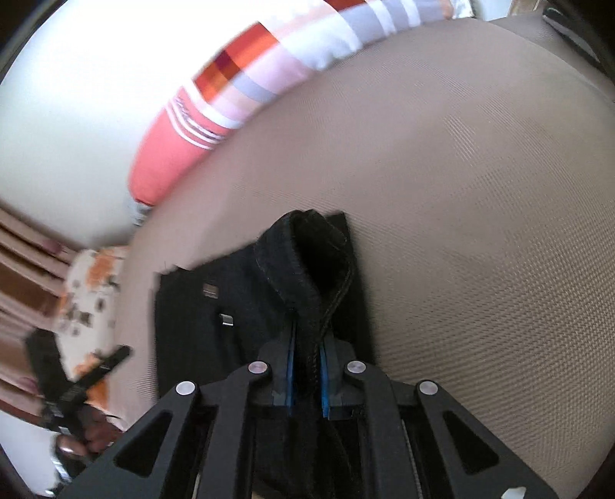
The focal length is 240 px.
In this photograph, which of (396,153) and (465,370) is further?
(396,153)

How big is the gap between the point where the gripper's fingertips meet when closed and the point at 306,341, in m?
0.03

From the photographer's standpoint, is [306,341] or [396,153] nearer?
[306,341]

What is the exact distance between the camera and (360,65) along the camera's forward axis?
0.26 metres

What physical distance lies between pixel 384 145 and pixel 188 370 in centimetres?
24.5

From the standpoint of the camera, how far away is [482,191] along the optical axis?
11.7 centimetres

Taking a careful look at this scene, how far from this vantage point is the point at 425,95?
17.1 cm

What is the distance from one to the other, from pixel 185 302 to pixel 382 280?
0.481 ft

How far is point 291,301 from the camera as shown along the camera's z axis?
0.10 metres

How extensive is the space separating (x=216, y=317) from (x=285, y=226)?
81 mm

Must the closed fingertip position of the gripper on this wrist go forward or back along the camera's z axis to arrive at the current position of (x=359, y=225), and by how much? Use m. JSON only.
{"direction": "forward", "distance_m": 0.036}

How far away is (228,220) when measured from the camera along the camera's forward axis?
0.907 feet

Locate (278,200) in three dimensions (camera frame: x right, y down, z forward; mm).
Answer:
(-27, -59, 230)

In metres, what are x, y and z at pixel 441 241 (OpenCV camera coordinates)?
(0.081, -0.011, 0.126)

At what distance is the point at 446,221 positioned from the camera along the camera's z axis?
128 mm

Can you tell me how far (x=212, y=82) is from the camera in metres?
0.31

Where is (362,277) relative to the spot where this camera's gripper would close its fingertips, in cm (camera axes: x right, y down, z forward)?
(3.4, -2.6, 1.9)

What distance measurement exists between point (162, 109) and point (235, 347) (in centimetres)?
53.8

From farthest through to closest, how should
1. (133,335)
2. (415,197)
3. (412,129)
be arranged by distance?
1. (133,335)
2. (412,129)
3. (415,197)

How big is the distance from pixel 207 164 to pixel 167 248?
0.605 feet

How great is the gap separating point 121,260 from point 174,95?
1.998 feet

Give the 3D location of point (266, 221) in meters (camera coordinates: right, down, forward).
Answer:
(-0.040, -0.038, 0.230)

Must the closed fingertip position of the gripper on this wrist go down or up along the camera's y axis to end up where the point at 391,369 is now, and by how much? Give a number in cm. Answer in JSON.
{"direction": "down", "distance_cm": 2.4}

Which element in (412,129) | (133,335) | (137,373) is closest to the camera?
(412,129)

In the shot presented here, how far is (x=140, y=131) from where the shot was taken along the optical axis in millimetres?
434

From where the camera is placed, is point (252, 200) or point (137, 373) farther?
point (137, 373)

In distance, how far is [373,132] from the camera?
0.19 m
